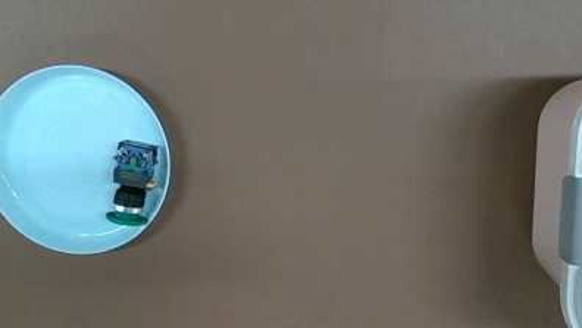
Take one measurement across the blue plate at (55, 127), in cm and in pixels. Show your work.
Real span ≈ 18.6 cm
Edges: (75, 65), (75, 253)
Span in pixels = 253 - 65 = 188 px
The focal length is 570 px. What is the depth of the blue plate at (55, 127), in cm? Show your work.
Depth = focal length * real span / span in pixels = 570 * 18.6 / 188 = 56.4 cm
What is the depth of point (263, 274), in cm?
58.2
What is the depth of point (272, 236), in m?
0.574
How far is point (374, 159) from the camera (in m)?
0.557
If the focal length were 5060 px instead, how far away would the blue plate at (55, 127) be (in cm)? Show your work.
Depth = focal length * real span / span in pixels = 5060 * 18.6 / 188 = 500.6 cm
